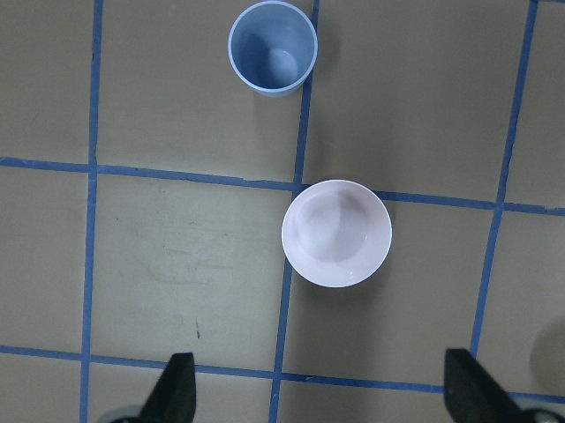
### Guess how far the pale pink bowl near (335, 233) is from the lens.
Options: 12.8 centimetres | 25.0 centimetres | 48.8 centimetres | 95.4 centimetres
48.8 centimetres

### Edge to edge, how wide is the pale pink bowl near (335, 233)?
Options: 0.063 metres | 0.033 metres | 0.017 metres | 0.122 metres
0.122 metres

